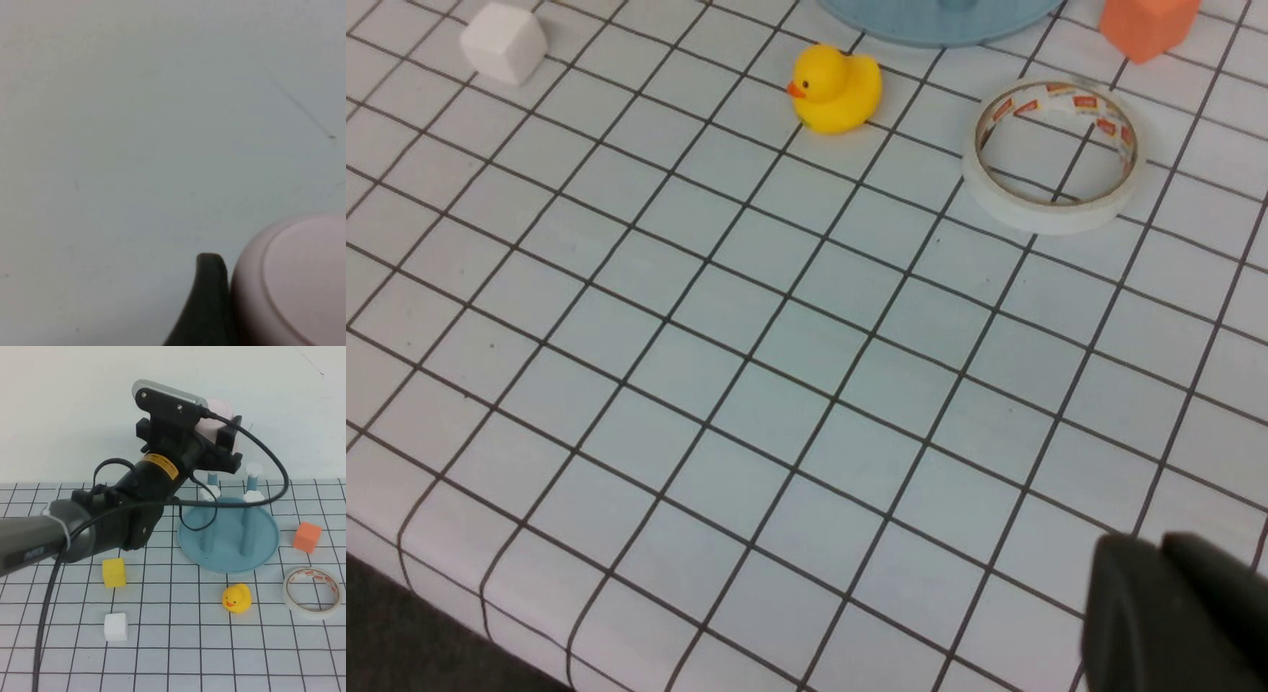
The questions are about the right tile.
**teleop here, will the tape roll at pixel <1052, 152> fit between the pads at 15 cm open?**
yep

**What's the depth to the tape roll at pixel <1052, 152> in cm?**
47.9 cm

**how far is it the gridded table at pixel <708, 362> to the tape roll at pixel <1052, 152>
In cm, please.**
22.2 cm

